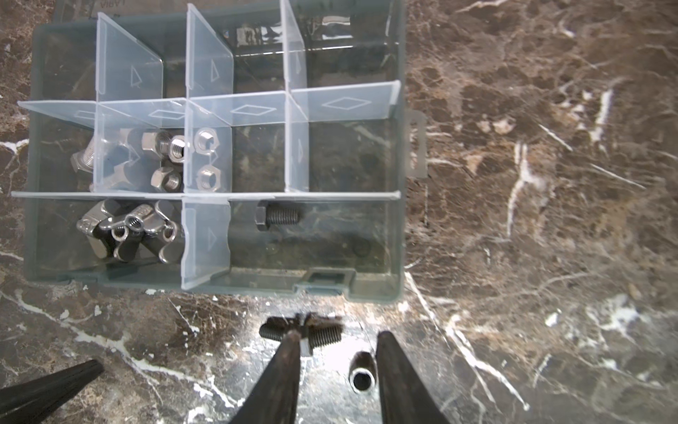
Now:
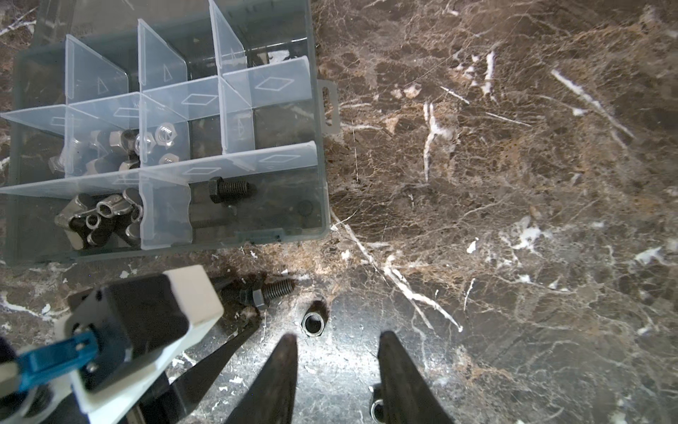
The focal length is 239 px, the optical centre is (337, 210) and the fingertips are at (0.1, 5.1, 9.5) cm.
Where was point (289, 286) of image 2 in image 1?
[337, 334]
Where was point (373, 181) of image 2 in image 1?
[444, 227]
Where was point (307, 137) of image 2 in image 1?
[371, 167]
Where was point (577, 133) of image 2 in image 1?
out of view
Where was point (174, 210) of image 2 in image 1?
[214, 236]
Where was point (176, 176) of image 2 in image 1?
[220, 198]
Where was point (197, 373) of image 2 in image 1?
out of view
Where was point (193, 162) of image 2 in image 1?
[248, 195]
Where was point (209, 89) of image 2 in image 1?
[269, 102]
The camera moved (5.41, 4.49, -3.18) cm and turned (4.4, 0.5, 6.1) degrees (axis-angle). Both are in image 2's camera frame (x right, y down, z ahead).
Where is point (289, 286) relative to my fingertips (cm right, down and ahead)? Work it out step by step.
Match in image 1: (337, 334)
Lens distortion: small
With the camera's turn undone = (337, 334) rotated by (-4.4, -0.5, -6.1) degrees = (350, 358)
Shift in y = 358 − 286 = 72 px
Pixels from centre = 358 − 210 = 148 px
Depth = (focal length × move down − pixels from centre × move ahead) ÷ shift = (239 × 4.49 − 148 × (-3.18)) ÷ 72 = (1073.11 − (-470.64)) ÷ 72 = 1543.75 ÷ 72 = 21.4 cm
Right of the camera ≈ -4.3 cm
Down from the camera ≈ 6.3 cm
From the fingertips = (right, down, depth) − fingertips = (-4.3, 6.3, 21.4) − (0.1, 5.1, 9.5) = (-4.4, 1.2, 11.9) cm
If I closed now, would that point be between the fingertips? no
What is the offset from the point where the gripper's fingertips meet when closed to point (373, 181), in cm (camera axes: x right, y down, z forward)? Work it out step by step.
Match in image 1: (444, 227)
Lens distortion: small
With the camera's turn undone = (444, 227) rotated by (-4.4, -0.5, -6.1) degrees = (444, 234)
Shift in x = 444 − 373 = 71 px
Pixels from centre = 444 − 337 = 107 px
Depth = (focal length × move right − pixels from centre × move ahead) ÷ shift = (239 × 5.41 − 107 × (-3.18)) ÷ 71 = (1292.99 − (-340.26)) ÷ 71 = 1633.25 ÷ 71 = 23.0 cm
Right of the camera ≈ 3.4 cm
Down from the camera ≈ -2.6 cm
From the fingertips = (right, down, depth) − fingertips = (3.4, -2.6, 23.0) − (0.1, 5.1, 9.5) = (3.3, -7.7, 13.5) cm
If I closed now, would that point be between the fingertips? no
